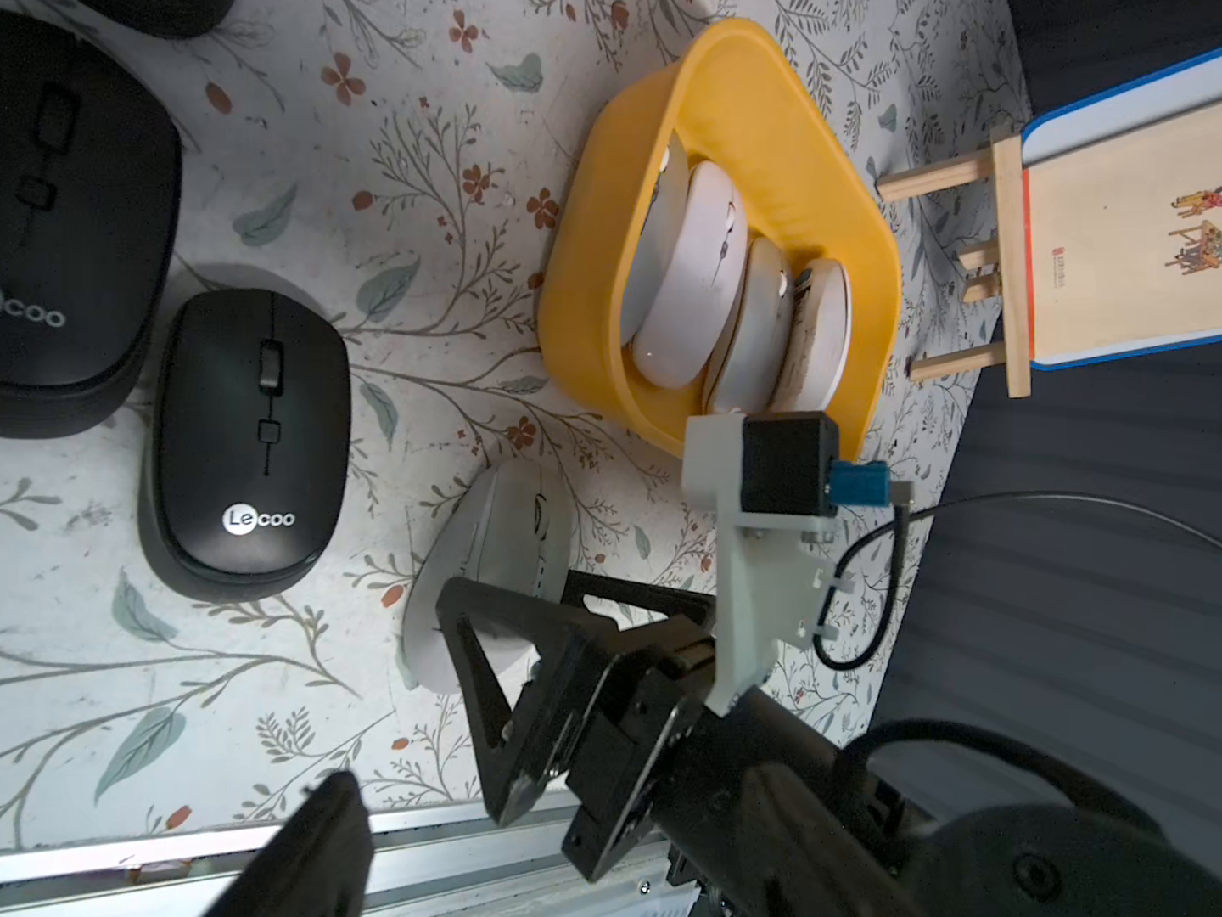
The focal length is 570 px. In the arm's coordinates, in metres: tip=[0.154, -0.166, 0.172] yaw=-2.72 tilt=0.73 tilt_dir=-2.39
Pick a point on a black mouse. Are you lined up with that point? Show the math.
Black mouse: pixel (242, 490)
Going straight down, the gripper lands at: (302, 561)
Gap right in the picture ≈ -0.016 m
Gap up in the picture ≈ 0.026 m
Picture right, in the arm's axes = (cos(yaw), sin(yaw)) = (cos(-2.72), sin(-2.72)) = (-0.912, -0.409)
Picture up, in the arm's axes = (-sin(yaw), cos(yaw)) = (0.409, -0.912)
Move = gap right * picture right + gap up * picture up = -0.016 * (-0.912, -0.409) + 0.026 * (0.409, -0.912) = (0.025, -0.017) m
Target = tip + move = (0.154, -0.166) + (0.025, -0.017) = (0.179, -0.183) m
Length of the move = sqrt(0.025^2 + (-0.017)^2) = 0.030 m
Lined up (within 0.02 m)? 0.030 >= 0.02, so no
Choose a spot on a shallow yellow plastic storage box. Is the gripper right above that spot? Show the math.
Shallow yellow plastic storage box: pixel (729, 98)
Going straight down, the gripper lands at: (302, 561)
Gap right in the picture ≈ 0.200 m
Gap up in the picture ≈ 0.163 m
Picture right, in the arm's axes = (cos(yaw), sin(yaw)) = (cos(-2.72), sin(-2.72)) = (-0.912, -0.409)
Picture up, in the arm's axes = (-sin(yaw), cos(yaw)) = (0.409, -0.912)
Move = gap right * picture right + gap up * picture up = 0.200 * (-0.912, -0.409) + 0.163 * (0.409, -0.912) = (-0.116, -0.230) m
Target = tip + move = (0.154, -0.166) + (-0.116, -0.230) = (0.038, -0.396) m
Length of the move = sqrt((-0.116)^2 + (-0.230)^2) = 0.258 m
Lined up (within 0.02 m)? 0.258 >= 0.02, so no
